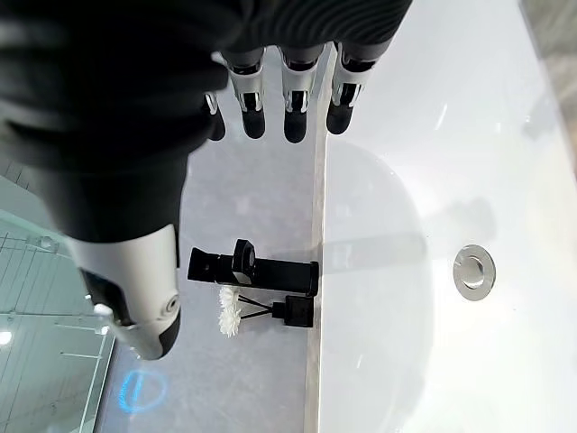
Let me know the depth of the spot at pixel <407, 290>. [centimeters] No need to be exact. around 34 cm
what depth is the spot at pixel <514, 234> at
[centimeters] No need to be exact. around 22 cm
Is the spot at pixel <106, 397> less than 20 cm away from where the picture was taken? no
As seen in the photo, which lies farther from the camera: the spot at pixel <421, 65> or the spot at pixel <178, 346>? the spot at pixel <178, 346>
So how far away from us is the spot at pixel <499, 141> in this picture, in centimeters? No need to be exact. around 23 cm
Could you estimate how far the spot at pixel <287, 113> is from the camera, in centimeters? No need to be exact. around 15 cm
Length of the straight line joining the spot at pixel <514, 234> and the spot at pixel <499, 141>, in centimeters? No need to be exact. around 7 cm
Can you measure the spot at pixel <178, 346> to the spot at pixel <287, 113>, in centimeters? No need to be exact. around 41 cm
